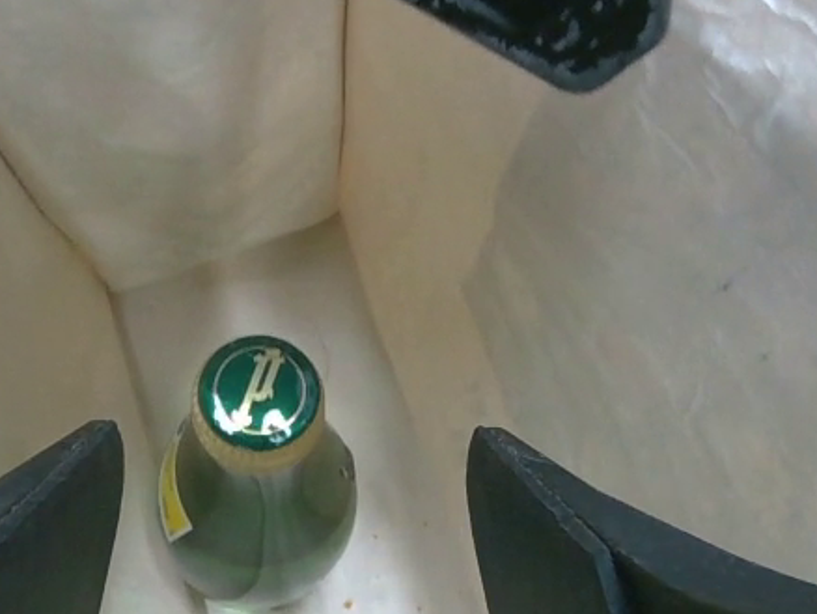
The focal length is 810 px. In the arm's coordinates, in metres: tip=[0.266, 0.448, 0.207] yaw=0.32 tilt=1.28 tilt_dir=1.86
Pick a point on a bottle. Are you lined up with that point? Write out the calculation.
Bottle: pixel (258, 461)
Where the gripper would land if it went straight down: (285, 477)
Error right in the image ~ -0.006 m
Error up in the image ~ 0.002 m
Image right, in the arm's axes = (cos(yaw), sin(yaw)) = (cos(0.32), sin(0.32)) = (0.949, 0.315)
Image up, in the arm's axes = (-sin(yaw), cos(yaw)) = (-0.315, 0.949)
Move = error right * image right + error up * image up = -0.006 * (0.949, 0.315) + 0.002 * (-0.315, 0.949) = (-0.006, 0.000) m
New position = tip + move = (0.266, 0.448) + (-0.006, 0.000) = (0.260, 0.448) m
Distance to move = sqrt((-0.006)**2 + 0.000**2) = 0.006 m
Lined up (within 0.02 m)? 0.006 < 0.02, so yes
